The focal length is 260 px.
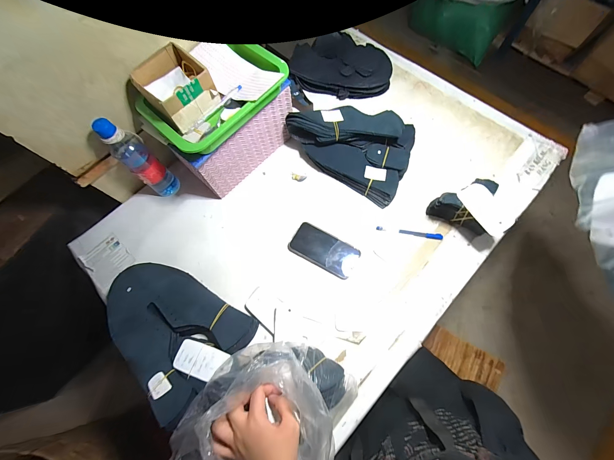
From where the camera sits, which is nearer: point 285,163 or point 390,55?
point 285,163

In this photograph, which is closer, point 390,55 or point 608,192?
point 608,192

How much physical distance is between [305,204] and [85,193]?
580 mm

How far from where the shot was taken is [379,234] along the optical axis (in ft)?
1.926

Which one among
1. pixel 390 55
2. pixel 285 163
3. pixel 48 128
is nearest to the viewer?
pixel 48 128

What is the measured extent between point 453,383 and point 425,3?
224.9 centimetres

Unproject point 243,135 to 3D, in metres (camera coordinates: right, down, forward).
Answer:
(-0.134, -0.199, 0.552)

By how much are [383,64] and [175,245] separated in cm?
69.3

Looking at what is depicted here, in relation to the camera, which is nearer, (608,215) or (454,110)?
(608,215)

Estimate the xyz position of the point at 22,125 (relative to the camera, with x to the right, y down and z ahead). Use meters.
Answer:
(-0.451, -0.167, 0.415)

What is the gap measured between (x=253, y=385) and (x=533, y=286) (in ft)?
4.905

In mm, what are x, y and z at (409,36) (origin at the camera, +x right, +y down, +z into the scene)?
(771, -1459, 1972)

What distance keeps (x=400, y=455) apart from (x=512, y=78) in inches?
100.96

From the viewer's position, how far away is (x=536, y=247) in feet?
4.330

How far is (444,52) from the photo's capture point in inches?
79.17

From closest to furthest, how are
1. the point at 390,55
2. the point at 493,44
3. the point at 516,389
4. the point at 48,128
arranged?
the point at 48,128
the point at 390,55
the point at 516,389
the point at 493,44

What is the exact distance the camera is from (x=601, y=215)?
0.396 meters

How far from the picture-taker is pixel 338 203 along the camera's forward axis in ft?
2.090

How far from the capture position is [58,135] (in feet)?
1.513

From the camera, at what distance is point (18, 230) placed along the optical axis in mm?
681

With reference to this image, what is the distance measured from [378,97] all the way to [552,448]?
154.1 cm

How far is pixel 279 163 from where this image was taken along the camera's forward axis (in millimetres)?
668

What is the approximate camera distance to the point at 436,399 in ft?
1.587
